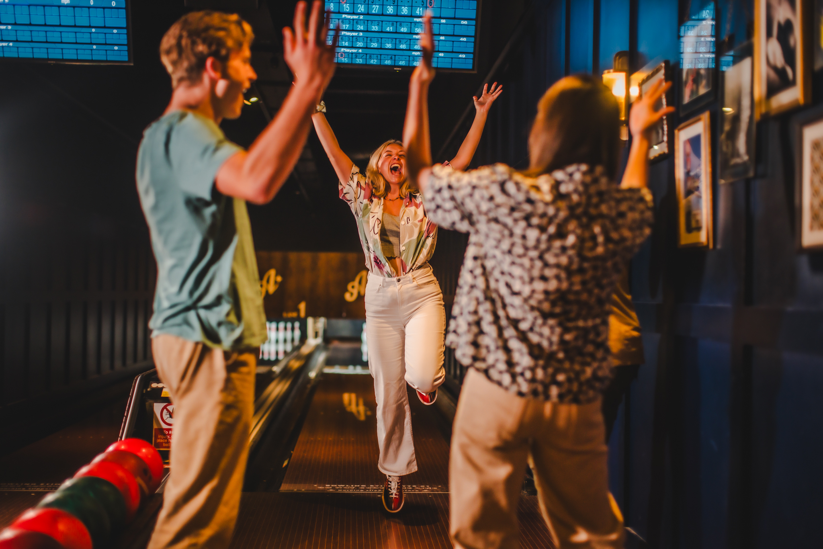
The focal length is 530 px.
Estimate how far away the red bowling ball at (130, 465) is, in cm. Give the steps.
Opposite edges: (98, 454), (153, 492)
Actual size ~ 29.3 cm
Size in pixels = sqrt((153 - 98)**2 + (492 - 454)**2) = 67 px
Depth = focal length * actual size / size in pixels = 530 * 29.3 / 67 = 231.8 cm
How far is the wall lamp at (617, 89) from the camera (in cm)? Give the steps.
Opposite edges: (622, 50), (621, 139)
Actual size ~ 38.7 cm
Size in pixels = sqrt((622 - 621)**2 + (139 - 50)**2) = 89 px
Depth = focal length * actual size / size in pixels = 530 * 38.7 / 89 = 230.5 cm
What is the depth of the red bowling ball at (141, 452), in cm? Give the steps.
Opposite edges: (113, 442), (160, 482)
Actual size ~ 29.0 cm
Size in pixels = sqrt((160 - 113)**2 + (482 - 442)**2) = 62 px
Depth = focal length * actual size / size in pixels = 530 * 29.0 / 62 = 247.9 cm
